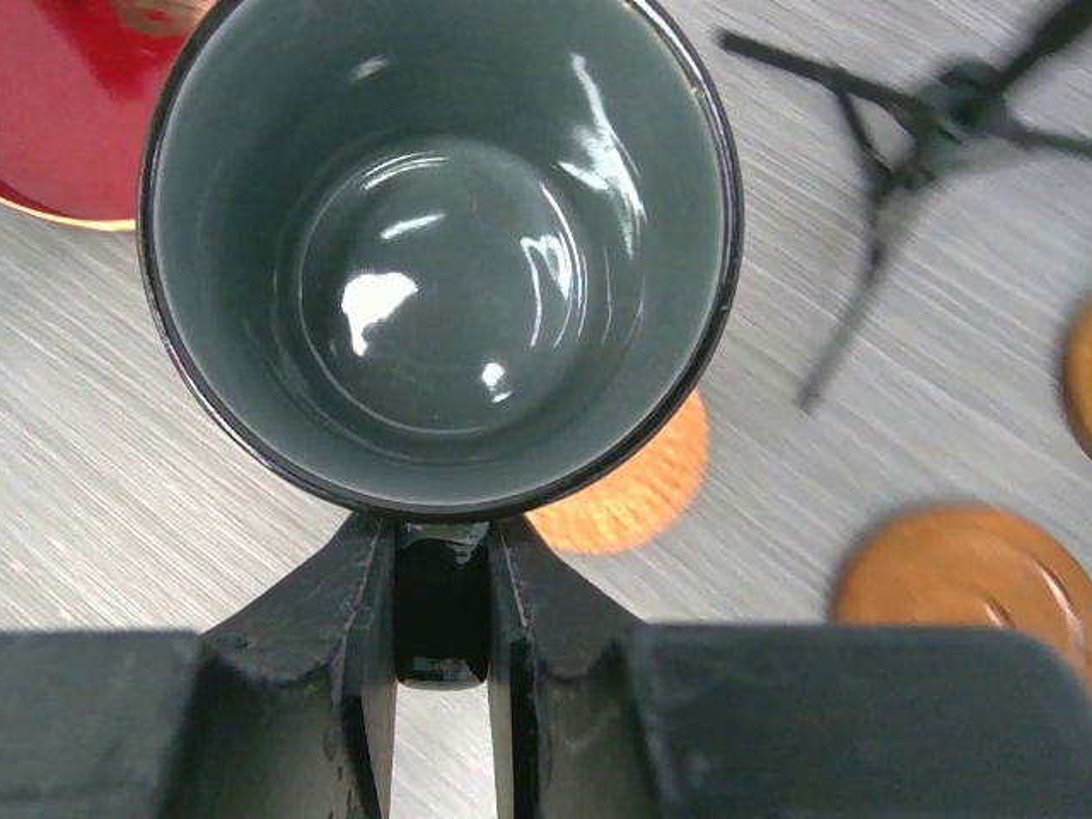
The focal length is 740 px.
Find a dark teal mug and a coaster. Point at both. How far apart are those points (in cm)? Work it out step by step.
Dark teal mug: at (439, 231), depth ≈ 13.9 cm
Coaster: at (963, 563), depth ≈ 31.1 cm
Difference across the image ≈ 23.9 cm
Depth difference = 31.1 − 13.9 = 17.2 cm
Total distance = √(difference across the image² + depth difference²) = √(23.9² + 17.2²) = 29.4 cm
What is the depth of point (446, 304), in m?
0.140
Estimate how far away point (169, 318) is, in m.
0.107
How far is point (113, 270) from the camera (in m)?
0.371
